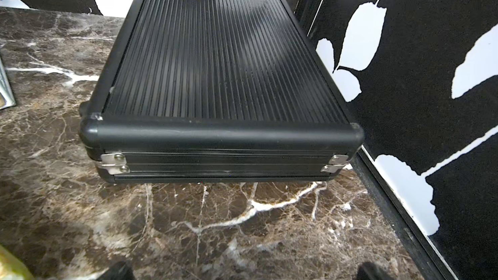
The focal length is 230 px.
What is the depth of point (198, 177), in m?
0.183
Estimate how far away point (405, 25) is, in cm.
28.5
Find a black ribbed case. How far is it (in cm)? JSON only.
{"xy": [216, 101], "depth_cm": 17.1}
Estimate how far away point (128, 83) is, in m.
0.164
